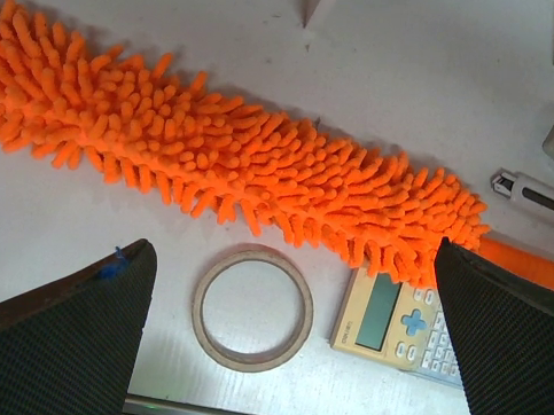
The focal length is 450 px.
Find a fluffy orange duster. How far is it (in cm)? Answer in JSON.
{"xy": [17, 77], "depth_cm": 29.1}
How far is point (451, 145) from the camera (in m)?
0.390
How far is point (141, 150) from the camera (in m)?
0.303
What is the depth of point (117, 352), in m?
0.118
